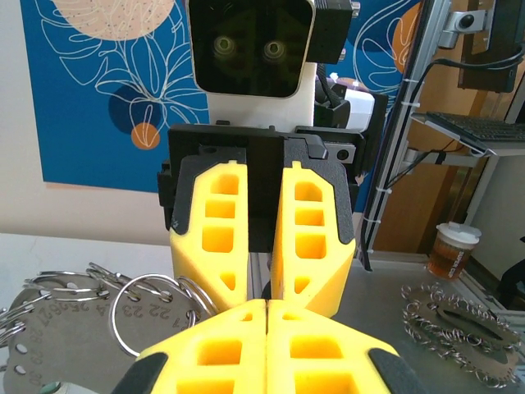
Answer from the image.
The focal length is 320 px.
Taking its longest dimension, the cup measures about 0.143 m.
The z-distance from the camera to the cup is 0.773 m.
